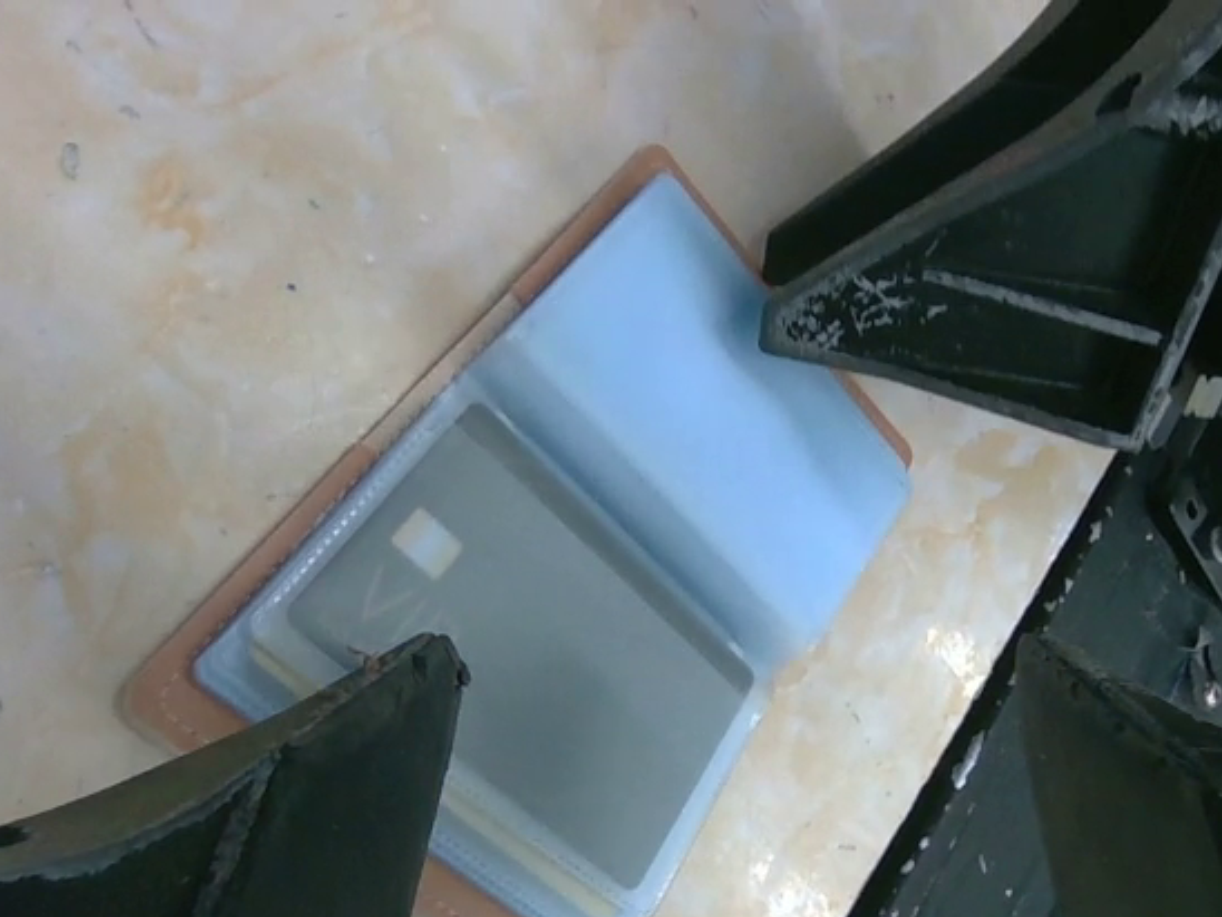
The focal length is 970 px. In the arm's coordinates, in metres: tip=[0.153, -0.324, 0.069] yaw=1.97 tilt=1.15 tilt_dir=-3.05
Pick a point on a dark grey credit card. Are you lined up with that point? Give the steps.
Dark grey credit card: at (534, 648)
Going straight down, the gripper lands at: (597, 672)
Offset right in the picture ≈ -0.013 m
Offset up in the picture ≈ 0.005 m
Picture right, in the arm's axes = (cos(yaw), sin(yaw)) = (cos(1.97), sin(1.97)) = (-0.389, 0.921)
Picture up, in the arm's axes = (-sin(yaw), cos(yaw)) = (-0.921, -0.389)
Move = offset right × picture right + offset up × picture up = -0.013 × (-0.389, 0.921) + 0.005 × (-0.921, -0.389) = (0.000, -0.014) m
Goal = tip + move = (0.153, -0.324) + (0.000, -0.014) = (0.153, -0.338) m
Distance to move = √(0.000² + (-0.014)²) = 0.014 m
Lined up (within 0.02 m)? 0.014 < 0.02, so yes
